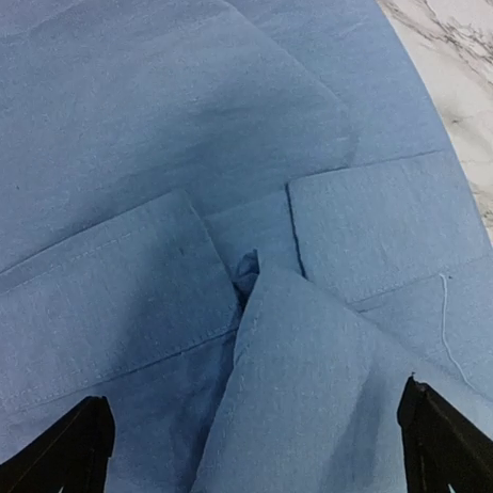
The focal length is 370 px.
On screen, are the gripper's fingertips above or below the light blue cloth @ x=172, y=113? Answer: below
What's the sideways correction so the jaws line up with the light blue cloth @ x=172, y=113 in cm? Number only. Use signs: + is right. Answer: -3.4
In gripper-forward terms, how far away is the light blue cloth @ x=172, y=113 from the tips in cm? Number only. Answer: 10.7
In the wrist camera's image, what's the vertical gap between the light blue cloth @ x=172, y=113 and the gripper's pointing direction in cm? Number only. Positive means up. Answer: 6.7
